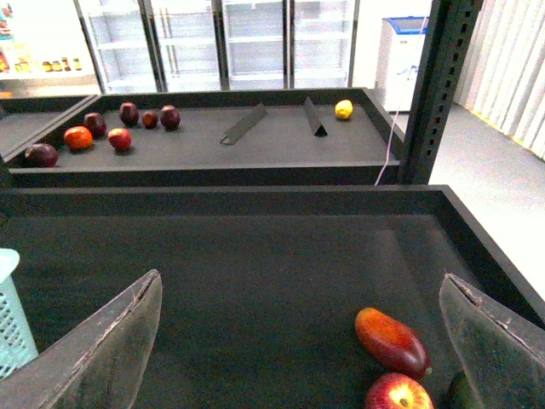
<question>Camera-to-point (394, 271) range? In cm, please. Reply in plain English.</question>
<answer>66.6 cm from the camera.</answer>
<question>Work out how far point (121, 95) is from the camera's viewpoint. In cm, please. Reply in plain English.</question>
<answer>About 148.6 cm from the camera.</answer>
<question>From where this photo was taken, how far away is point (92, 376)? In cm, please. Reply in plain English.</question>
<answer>It's 6.7 cm away.</answer>
